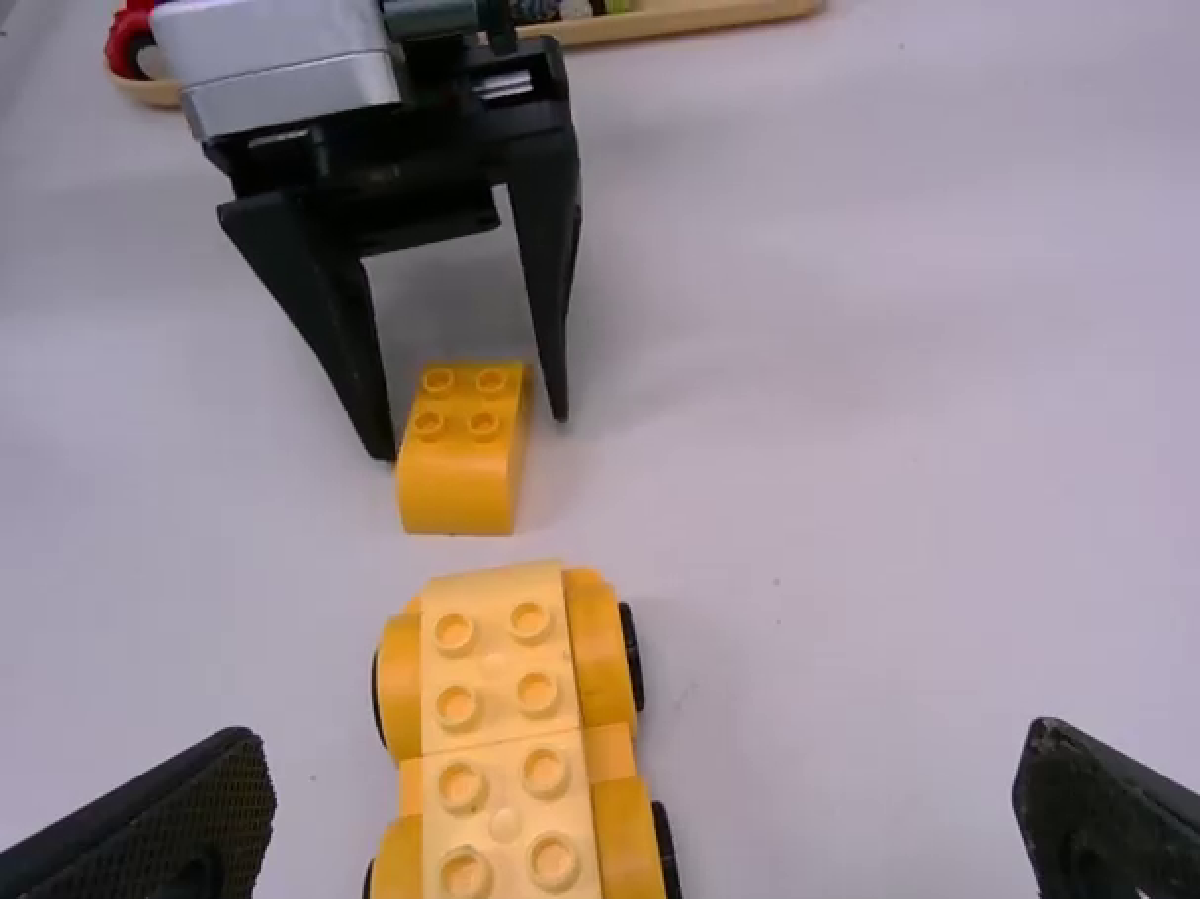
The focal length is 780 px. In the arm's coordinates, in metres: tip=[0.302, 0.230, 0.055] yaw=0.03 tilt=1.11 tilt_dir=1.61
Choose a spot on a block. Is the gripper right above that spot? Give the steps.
Block: at (459, 469)
Spot straight below the gripper: (649, 870)
Offset right in the picture ~ -0.052 m
Offset up in the picture ~ 0.105 m
Picture right, in the arm's axes = (cos(yaw), sin(yaw)) = (cos(0.03), sin(0.03)) = (1.000, 0.030)
Picture up, in the arm's axes = (-sin(yaw), cos(yaw)) = (-0.030, 1.000)
Move = offset right * picture right + offset up * picture up = -0.052 * (1.000, 0.030) + 0.105 * (-0.030, 1.000) = (-0.055, 0.103) m
Goal = tip + move = (0.302, 0.230) + (-0.055, 0.103) = (0.247, 0.333) m
Length of the move = sqrt((-0.055)**2 + 0.103**2) = 0.117 m
Lined up (within 0.02 m)? 0.117 >= 0.02, so no
